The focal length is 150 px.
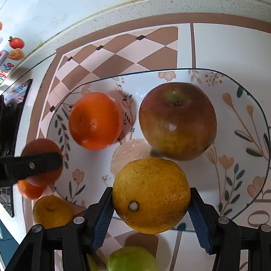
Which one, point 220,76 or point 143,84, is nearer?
point 220,76

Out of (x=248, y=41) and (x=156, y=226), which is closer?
(x=156, y=226)

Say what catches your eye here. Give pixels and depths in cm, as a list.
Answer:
- large green fruit (132, 269): 10.1 cm
- yellow-orange citrus (151, 194): 8.9 cm
- bright orange (96, 121): 13.7 cm
- reddish-brown apple (177, 121): 9.9 cm

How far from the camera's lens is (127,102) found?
181 mm

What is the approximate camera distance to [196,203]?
3.44 inches

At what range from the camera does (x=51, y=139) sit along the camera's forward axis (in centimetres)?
20.6

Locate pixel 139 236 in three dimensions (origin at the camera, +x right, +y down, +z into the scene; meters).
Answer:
(0.002, 0.116, 0.149)

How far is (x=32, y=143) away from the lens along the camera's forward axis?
0.143 metres

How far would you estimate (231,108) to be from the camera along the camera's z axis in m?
0.127

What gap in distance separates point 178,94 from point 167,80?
60mm

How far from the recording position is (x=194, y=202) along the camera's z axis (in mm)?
89

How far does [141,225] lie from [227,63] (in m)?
0.201

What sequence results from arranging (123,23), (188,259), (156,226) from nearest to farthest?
(156,226), (188,259), (123,23)

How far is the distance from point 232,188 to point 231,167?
21 millimetres

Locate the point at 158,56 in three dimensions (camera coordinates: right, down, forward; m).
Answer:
(0.029, -0.112, 0.192)

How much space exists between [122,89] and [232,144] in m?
0.136

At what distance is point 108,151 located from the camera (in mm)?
179

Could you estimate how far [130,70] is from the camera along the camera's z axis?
0.204 m
